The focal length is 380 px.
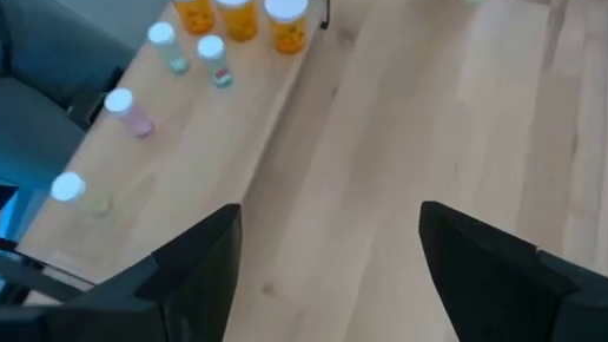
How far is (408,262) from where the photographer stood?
0.407m

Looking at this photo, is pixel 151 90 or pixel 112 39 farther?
pixel 112 39

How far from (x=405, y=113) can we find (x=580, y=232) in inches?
8.94

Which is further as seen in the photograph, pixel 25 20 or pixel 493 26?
pixel 25 20

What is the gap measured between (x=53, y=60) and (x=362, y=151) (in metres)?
0.737

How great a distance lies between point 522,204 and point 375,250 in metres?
0.173

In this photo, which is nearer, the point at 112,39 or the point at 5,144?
the point at 5,144

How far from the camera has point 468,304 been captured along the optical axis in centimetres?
8.5

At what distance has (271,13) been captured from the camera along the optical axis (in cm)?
39.1

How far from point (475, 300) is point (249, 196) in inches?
14.61

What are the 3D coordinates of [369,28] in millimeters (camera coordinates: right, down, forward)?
(90, -196, 517)

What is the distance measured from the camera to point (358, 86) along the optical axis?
0.485 m

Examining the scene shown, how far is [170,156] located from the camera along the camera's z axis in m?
0.412

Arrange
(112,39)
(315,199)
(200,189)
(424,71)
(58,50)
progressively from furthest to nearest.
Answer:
(112,39)
(58,50)
(424,71)
(315,199)
(200,189)

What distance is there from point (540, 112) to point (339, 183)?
0.862 ft

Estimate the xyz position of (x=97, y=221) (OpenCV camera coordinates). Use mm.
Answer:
(-212, 51, 390)

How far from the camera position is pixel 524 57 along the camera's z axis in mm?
490

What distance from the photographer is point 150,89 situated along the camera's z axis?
1.451 ft

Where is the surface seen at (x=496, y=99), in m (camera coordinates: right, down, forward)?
(0.240, -0.089, 0.470)

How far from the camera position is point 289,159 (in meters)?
0.453

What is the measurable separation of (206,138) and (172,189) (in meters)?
0.066

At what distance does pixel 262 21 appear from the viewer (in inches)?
18.63

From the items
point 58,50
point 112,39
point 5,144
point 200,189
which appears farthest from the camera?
point 112,39
